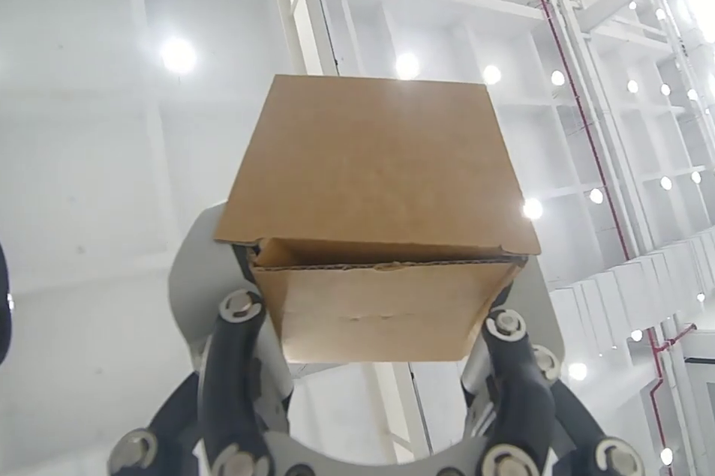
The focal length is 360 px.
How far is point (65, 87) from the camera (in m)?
4.70
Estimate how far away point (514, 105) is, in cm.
756.7
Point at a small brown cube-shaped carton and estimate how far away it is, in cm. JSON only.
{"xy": [374, 205], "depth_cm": 9.7}
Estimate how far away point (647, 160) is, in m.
8.12
